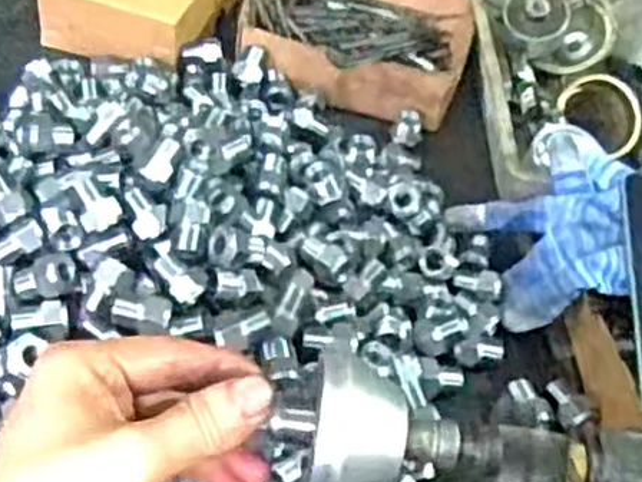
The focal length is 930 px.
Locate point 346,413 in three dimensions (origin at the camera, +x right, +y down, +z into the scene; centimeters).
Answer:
(0.8, 5.7, 31.7)

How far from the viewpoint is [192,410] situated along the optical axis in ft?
1.010

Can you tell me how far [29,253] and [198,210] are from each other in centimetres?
9.2

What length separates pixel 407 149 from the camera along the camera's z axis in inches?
26.40

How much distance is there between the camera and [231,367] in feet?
1.123

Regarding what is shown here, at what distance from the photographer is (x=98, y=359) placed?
0.318m

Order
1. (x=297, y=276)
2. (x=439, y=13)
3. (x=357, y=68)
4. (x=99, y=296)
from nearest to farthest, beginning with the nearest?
(x=99, y=296) < (x=297, y=276) < (x=357, y=68) < (x=439, y=13)

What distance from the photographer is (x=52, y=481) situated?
0.936 ft

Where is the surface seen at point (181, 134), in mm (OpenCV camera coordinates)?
(-80, -61, 524)

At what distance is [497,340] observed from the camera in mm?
572

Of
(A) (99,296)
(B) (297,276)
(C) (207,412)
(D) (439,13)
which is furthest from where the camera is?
(D) (439,13)

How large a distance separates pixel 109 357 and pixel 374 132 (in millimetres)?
411

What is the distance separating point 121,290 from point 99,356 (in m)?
0.156

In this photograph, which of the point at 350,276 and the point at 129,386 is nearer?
the point at 129,386

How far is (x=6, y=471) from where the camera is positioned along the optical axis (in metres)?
0.286

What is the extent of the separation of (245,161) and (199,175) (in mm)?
61

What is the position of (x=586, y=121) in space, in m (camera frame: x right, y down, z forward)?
(0.191, -0.087, 0.690)

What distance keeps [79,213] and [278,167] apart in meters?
0.129

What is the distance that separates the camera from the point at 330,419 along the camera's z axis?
31.4 centimetres

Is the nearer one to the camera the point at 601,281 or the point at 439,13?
the point at 601,281

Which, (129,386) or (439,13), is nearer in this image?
(129,386)

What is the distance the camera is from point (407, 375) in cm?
51.3

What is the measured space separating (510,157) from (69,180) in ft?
0.909
